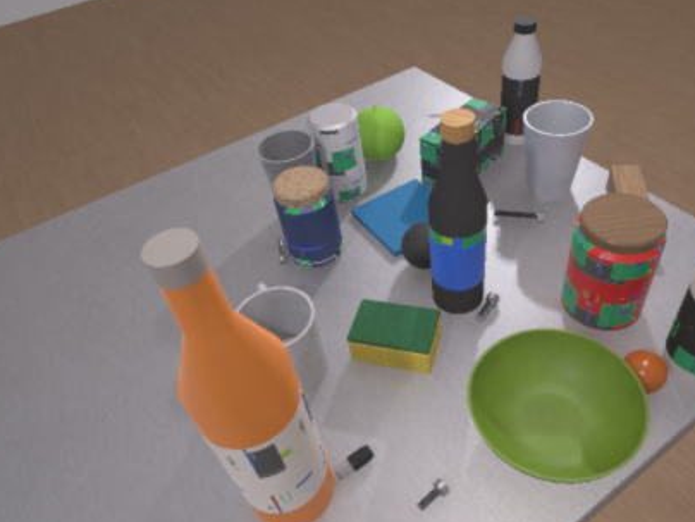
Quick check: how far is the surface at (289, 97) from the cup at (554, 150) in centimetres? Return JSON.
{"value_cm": 227.7}
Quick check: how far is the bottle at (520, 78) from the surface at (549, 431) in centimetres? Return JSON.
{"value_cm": 49.8}
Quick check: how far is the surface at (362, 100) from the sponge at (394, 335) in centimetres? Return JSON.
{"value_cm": 56.9}
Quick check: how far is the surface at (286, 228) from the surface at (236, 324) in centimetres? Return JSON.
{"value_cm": 34.0}
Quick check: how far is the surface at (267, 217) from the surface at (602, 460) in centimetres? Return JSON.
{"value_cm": 53.0}
